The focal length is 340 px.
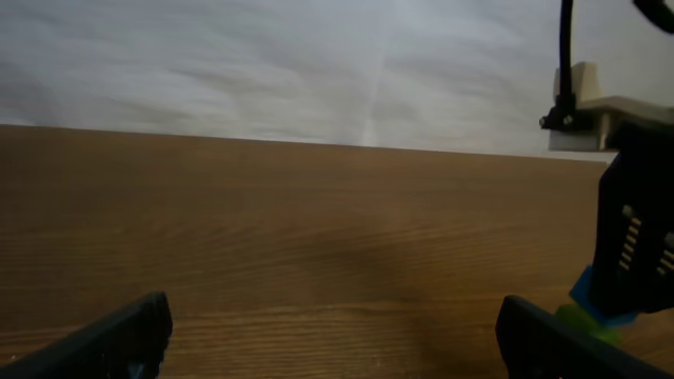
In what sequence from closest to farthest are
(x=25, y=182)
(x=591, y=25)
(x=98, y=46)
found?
(x=25, y=182) → (x=98, y=46) → (x=591, y=25)

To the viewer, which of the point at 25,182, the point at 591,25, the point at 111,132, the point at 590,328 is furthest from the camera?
the point at 591,25

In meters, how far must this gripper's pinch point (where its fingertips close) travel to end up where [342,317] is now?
0.233

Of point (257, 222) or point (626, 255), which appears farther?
point (257, 222)

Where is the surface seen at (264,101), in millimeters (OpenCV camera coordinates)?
(-113, -155, 596)

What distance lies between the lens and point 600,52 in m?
0.686

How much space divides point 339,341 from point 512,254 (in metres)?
0.283

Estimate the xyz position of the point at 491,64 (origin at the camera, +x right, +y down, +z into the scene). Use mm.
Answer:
(309, -240, 648)

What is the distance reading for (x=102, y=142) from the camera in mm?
522

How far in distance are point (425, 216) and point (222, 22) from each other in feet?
1.382

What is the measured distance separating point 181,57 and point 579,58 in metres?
0.754

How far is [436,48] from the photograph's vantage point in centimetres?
61.0

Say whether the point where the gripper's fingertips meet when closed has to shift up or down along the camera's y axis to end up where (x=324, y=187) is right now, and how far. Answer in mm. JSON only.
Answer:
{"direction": "up", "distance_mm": 39}

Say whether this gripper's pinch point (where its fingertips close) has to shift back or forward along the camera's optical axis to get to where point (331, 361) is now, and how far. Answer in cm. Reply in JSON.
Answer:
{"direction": "forward", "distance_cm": 17.7}

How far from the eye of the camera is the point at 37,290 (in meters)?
0.285

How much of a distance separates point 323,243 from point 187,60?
36.8 centimetres

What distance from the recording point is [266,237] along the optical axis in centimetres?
39.4

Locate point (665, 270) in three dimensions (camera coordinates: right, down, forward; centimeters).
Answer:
(17.6, 4.2, 17.8)

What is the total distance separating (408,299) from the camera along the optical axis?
34.7 cm

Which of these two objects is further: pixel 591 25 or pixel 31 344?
pixel 591 25

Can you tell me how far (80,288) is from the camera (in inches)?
11.54

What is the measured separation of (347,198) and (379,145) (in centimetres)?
23.1

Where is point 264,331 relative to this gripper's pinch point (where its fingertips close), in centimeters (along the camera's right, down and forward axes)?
(-5.5, 8.3, 19.2)

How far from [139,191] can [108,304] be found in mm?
184

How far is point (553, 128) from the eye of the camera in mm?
227

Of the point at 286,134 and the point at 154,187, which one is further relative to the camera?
the point at 286,134

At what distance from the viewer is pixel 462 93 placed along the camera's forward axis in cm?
66.9
